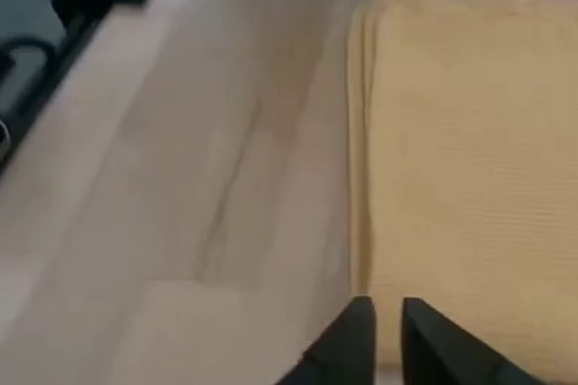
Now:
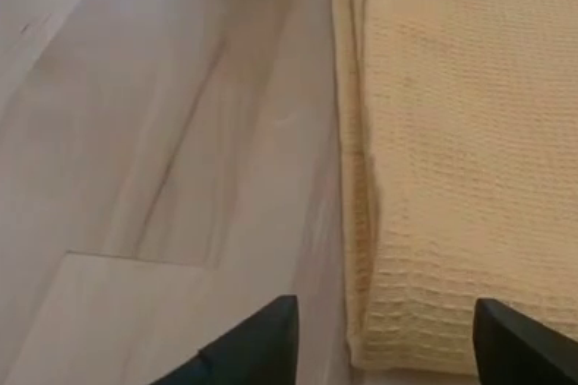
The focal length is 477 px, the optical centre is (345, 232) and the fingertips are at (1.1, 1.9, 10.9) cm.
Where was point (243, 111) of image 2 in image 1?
[276, 164]
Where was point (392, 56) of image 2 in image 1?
[392, 116]
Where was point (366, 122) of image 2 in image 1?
[369, 174]
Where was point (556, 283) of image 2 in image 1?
[501, 303]
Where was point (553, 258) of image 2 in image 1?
[502, 284]
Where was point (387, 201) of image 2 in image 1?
[380, 244]
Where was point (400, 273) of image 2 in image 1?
[387, 299]
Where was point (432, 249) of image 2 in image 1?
[411, 281]
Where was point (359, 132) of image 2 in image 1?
[364, 182]
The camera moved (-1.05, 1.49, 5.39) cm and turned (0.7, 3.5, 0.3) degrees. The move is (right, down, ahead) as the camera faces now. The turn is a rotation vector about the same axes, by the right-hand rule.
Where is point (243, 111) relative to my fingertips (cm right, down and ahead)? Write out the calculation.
Same point in image 1: (276, 164)
Lens distortion: small
Corrected for the turn = (276, 164) rotated by (-0.7, -3.5, -0.3) degrees = (246, 170)
Parallax in y = 170 - 111 = 59 px
Pixels from centre = 170 - 232 = -62 px
Depth = (focal length × move down - pixels from centre × move ahead) / parallax = (477 × 1.49 - (-62) × 5.39) / 59 = (710.73 - (-334.18)) / 59 = 1044.91 / 59 = 17.7 cm
Right of the camera = (x - centre x) × depth / focal length = (243 - 345) × 17.7 / 477 = -3.8 cm
Down from the camera = (y - centre y) × depth / focal length = (111 - 232) × 17.7 / 477 = -4.5 cm
Offset = (right, down, depth) - fingertips = (-3.8, -4.5, 17.7) - (1.1, 1.9, 10.9) = (-4.9, -6.4, 6.8) cm
Would the fingertips close on that exact spot? no
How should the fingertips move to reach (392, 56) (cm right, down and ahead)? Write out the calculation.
Same point in image 1: (392, 116)
Lens distortion: small
Corrected for the turn = (392, 116) rotated by (-0.7, -3.5, -0.3) degrees = (362, 122)
Parallax in y = 122 - 56 = 66 px
Pixels from centre = 122 - 232 = -110 px
Depth = (focal length × move down - pixels from centre × move ahead) / parallax = (477 × 1.49 - (-110) × 5.39) / 66 = (710.73 - (-592.9)) / 66 = 1303.63 / 66 = 19.8 cm
Right of the camera = (x - centre x) × depth / focal length = (392 - 345) × 19.8 / 477 = 2.0 cm
Down from the camera = (y - centre y) × depth / focal length = (56 - 232) × 19.8 / 477 = -7.3 cm
Offset = (right, down, depth) - fingertips = (2.0, -7.3, 19.8) - (1.1, 1.9, 10.9) = (0.9, -9.2, 8.9) cm
Would the fingertips close on that exact spot? no
